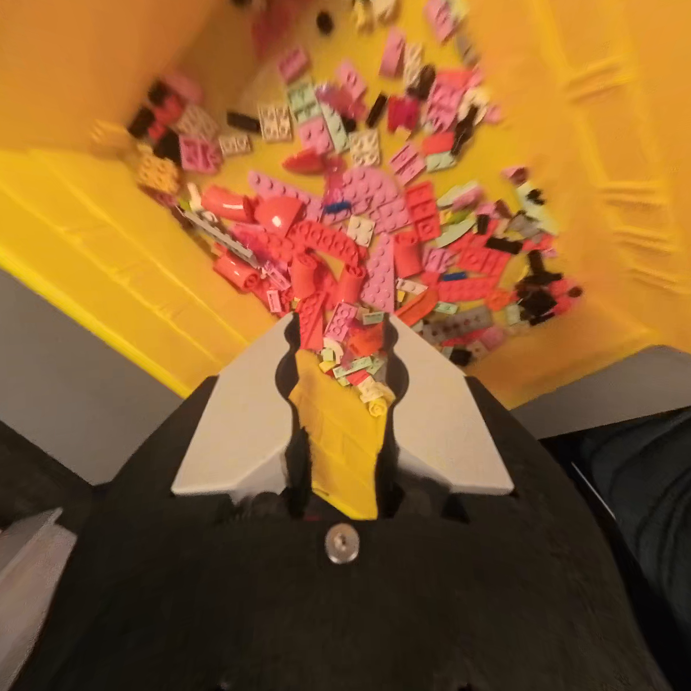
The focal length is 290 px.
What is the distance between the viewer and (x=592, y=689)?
0.037m

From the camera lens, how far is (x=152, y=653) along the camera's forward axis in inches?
1.53

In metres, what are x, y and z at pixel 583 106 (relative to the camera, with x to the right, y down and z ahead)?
(0.094, -0.095, 0.115)

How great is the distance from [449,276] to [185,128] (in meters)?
0.181

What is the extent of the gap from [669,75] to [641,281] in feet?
0.319

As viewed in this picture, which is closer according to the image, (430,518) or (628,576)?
(430,518)

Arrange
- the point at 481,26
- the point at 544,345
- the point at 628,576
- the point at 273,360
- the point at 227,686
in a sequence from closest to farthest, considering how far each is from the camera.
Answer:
the point at 227,686
the point at 273,360
the point at 481,26
the point at 544,345
the point at 628,576

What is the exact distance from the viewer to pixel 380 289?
0.663ft

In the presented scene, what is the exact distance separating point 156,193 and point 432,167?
0.550 feet

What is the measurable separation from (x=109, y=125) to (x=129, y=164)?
0.080ft

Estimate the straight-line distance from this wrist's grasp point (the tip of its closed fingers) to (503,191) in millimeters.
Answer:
125

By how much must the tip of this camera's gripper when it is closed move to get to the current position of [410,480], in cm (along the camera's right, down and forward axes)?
(1.6, 4.8, -8.1)

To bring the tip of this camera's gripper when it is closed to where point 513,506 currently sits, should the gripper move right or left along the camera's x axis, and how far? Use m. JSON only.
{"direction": "right", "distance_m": 0.034}

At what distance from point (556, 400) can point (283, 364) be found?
0.881 feet

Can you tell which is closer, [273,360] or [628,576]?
[273,360]

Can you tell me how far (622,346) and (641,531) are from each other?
26.3cm

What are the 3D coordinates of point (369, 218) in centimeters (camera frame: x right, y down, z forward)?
(1.5, -8.0, 18.3)

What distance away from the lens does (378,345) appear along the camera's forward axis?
216 millimetres

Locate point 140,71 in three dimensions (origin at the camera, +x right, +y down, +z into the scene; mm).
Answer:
(-100, -133, 141)

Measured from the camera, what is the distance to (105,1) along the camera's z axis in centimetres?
10.9

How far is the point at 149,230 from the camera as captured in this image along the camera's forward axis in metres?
0.164

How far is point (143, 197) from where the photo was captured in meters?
0.174

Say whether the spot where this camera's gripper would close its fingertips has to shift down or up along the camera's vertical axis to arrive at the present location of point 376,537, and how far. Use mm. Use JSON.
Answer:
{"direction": "down", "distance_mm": 49}

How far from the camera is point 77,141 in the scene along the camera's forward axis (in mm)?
146

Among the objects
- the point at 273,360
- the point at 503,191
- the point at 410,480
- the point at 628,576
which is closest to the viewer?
the point at 410,480

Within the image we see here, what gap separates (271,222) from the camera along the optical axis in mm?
176

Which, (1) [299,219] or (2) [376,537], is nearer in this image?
(2) [376,537]
